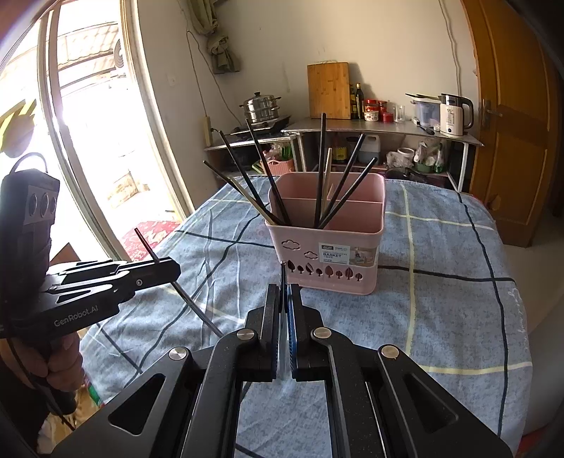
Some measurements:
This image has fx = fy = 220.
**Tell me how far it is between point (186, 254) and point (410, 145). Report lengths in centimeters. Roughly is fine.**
Somewhere around 158 cm.

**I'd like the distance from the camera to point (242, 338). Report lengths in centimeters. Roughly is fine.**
Depth: 8 cm.

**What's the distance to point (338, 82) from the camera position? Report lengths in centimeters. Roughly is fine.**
119 cm, roughly.

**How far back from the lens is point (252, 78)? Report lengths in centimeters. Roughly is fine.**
It's roughly 143 cm from the lens.

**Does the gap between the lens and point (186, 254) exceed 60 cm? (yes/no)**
No

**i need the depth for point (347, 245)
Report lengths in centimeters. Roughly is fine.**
Its depth is about 25 cm.

